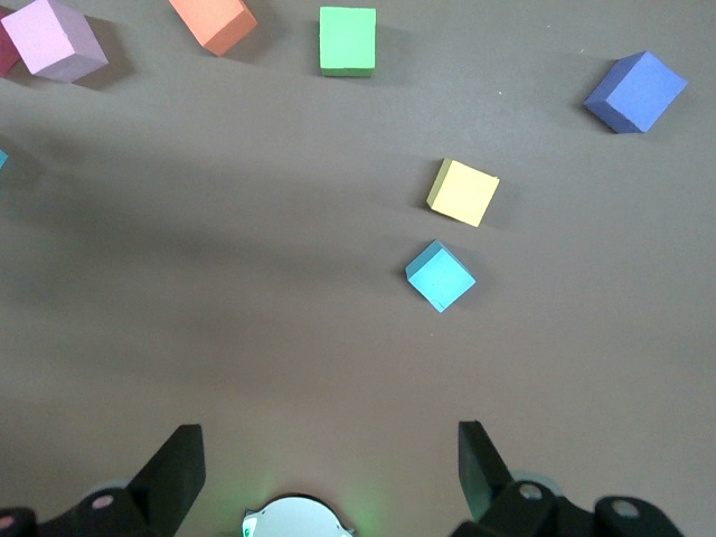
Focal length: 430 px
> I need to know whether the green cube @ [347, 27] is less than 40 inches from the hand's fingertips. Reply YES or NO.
YES.
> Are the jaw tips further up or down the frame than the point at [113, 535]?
Up.
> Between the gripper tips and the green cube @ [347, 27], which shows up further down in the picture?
The gripper tips.
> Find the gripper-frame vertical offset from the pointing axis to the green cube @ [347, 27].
11.1 inches up.
